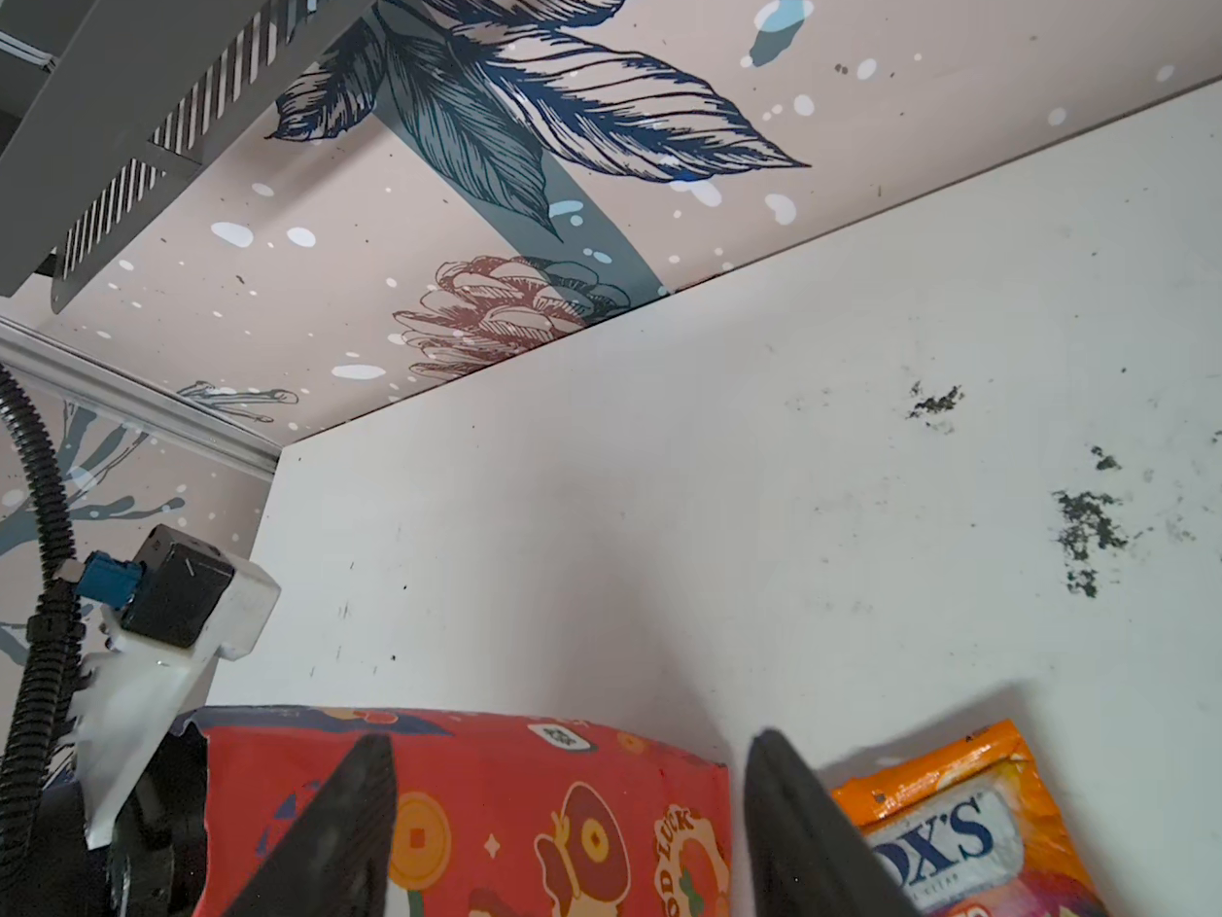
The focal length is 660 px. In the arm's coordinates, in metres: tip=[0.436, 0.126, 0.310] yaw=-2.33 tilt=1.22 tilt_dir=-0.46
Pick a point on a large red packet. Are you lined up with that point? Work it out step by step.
Large red packet: pixel (562, 845)
Spot straight below the gripper: (972, 853)
Error right in the image ≈ -0.129 m
Error up in the image ≈ 0.005 m
Image right, in the arm's axes = (cos(yaw), sin(yaw)) = (cos(-2.33), sin(-2.33)) = (-0.688, -0.725)
Image up, in the arm's axes = (-sin(yaw), cos(yaw)) = (0.725, -0.688)
Move = error right × image right + error up × image up = -0.129 × (-0.688, -0.725) + 0.005 × (0.725, -0.688) = (0.092, 0.090) m
New position = tip + move = (0.436, 0.126) + (0.092, 0.090) = (0.528, 0.216) m
Distance to move = √(0.092² + 0.090²) = 0.129 m
Lined up (within 0.02 m)? 0.129 ≥ 0.02, so no
